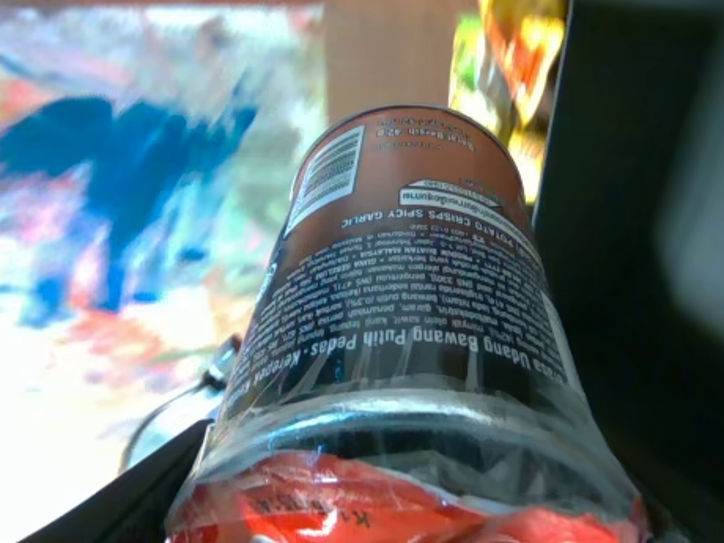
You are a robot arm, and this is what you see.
Q: I want to know how far the spot at pixel <512, 68> is from the camera. No need to be exact.
A: 0.3 metres.
Q: How far back is the spot at pixel <46, 466> relative to the spot at pixel <151, 30>, as seen by the camera? No need to be exact.
A: 0.5 metres.
Q: Find the depth of the spot at pixel <243, 293>. No need to be exact.
A: 1.3 metres.
Q: In three-dimensional space, how far apart are the spot at pixel <274, 337> and the spot at pixel <151, 30>? No need to be exact.
A: 1.1 metres.
Q: How far back from the lens is the spot at pixel <183, 367>? No need to be exact.
A: 1.4 metres.
Q: Say the depth of the spot at pixel <99, 465>. No need to be exact.
A: 1.5 metres.
Q: I want to know how far the spot at pixel <243, 293> is from the spot at pixel <512, 68>. No need to be exact.
A: 1.1 metres.
